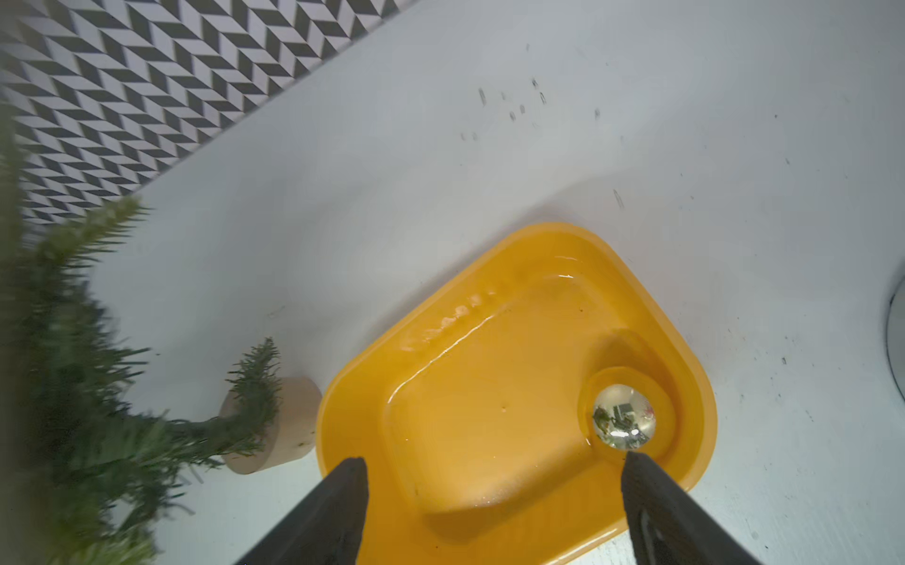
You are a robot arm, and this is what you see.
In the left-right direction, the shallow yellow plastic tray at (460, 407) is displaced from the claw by 0.011 metres left.
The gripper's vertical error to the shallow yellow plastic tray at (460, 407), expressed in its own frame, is 0.109 metres down.
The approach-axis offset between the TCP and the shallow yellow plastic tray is 0.130 metres.
